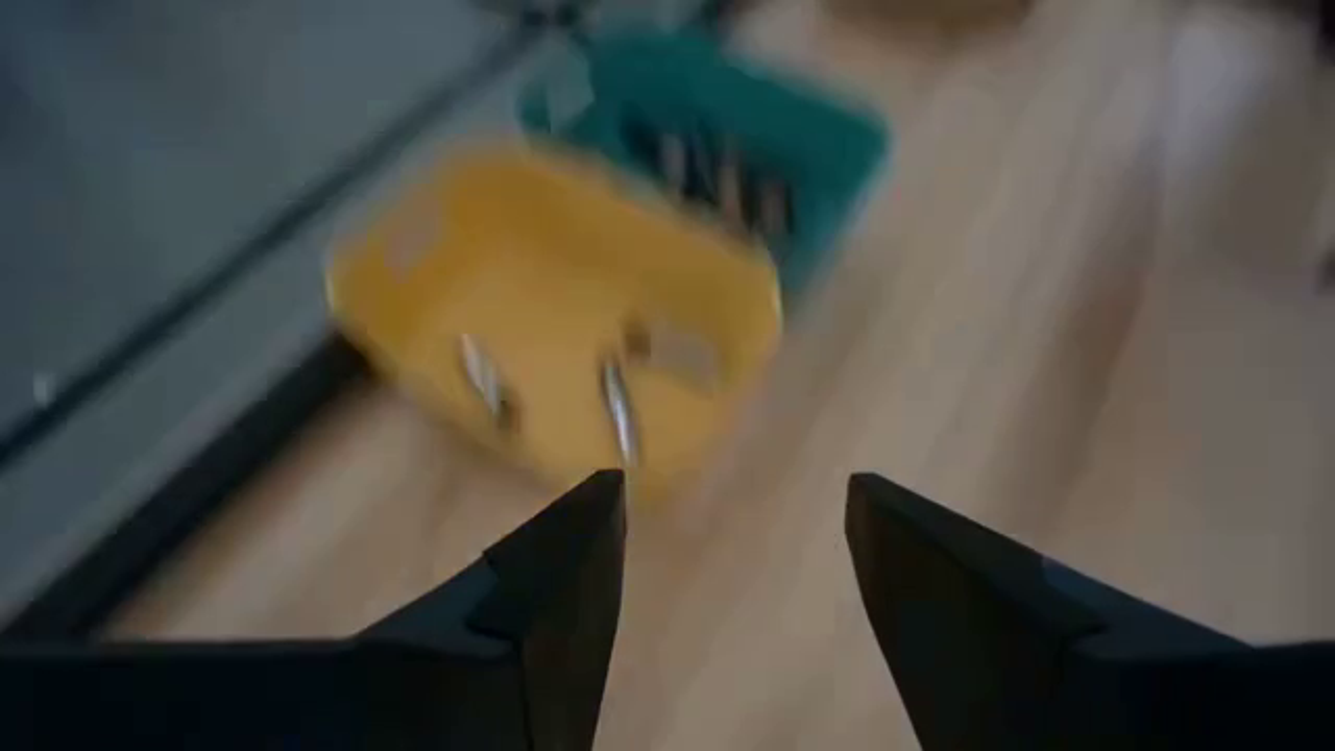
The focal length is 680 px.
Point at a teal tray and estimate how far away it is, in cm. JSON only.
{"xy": [660, 80], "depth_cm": 33.7}
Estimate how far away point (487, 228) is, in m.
0.299
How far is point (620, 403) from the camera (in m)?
0.281
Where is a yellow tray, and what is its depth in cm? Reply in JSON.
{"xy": [526, 261], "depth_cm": 31.1}
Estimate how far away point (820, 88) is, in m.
0.297
